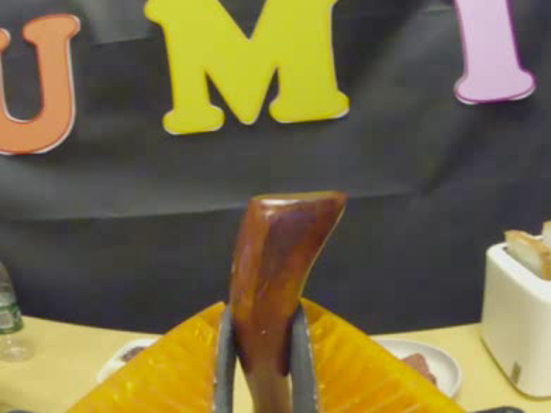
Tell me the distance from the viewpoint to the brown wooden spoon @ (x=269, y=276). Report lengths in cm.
11.5 centimeters
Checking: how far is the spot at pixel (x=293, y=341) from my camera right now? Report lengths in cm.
11.8 centimeters
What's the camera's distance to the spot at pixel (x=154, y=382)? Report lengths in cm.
9.6 centimeters
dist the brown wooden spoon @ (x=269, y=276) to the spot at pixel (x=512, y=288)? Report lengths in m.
0.467 meters
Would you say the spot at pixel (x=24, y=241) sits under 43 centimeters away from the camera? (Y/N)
N
